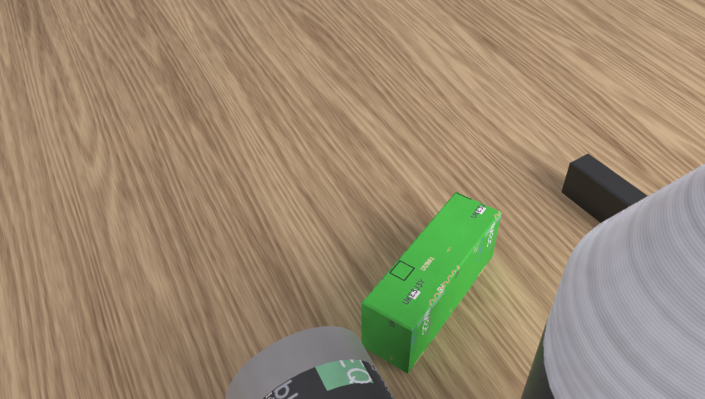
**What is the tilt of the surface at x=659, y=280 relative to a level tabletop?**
63 deg

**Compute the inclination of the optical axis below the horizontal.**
45 deg

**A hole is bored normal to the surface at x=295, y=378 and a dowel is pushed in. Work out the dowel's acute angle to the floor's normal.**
10 deg

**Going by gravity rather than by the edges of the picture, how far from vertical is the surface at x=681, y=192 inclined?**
28 deg

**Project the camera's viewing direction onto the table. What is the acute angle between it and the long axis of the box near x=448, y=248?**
36 deg

